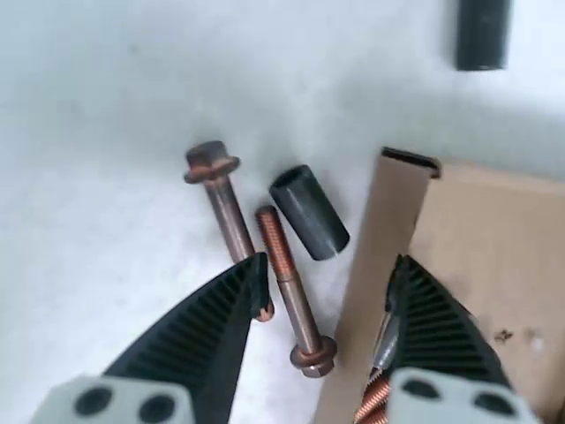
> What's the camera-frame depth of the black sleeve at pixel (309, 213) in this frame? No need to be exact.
14 cm
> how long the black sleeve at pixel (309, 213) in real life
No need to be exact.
4 cm
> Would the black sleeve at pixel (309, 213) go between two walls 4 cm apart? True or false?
true
